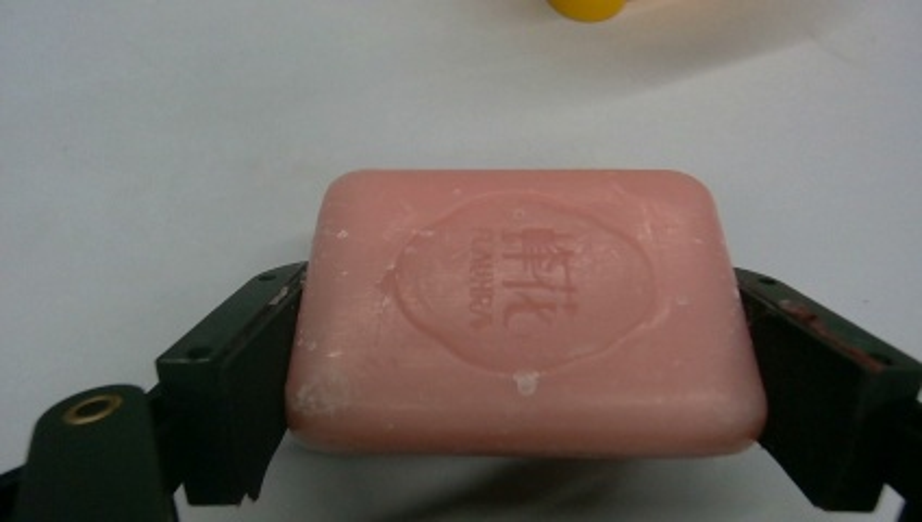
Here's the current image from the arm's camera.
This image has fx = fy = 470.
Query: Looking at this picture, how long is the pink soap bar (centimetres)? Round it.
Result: 7 cm
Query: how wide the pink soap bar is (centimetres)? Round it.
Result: 5 cm
